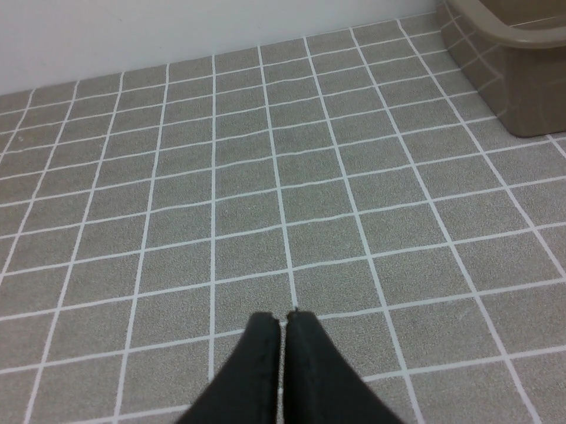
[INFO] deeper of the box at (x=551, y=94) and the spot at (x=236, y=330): The box at (x=551, y=94)
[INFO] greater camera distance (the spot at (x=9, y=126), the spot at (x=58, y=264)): The spot at (x=9, y=126)
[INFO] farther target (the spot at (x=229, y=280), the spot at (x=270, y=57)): The spot at (x=270, y=57)
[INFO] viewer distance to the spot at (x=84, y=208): 39.1 cm
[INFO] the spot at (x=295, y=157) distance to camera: 40.1 cm
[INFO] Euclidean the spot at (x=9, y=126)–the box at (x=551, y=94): 45.9 cm
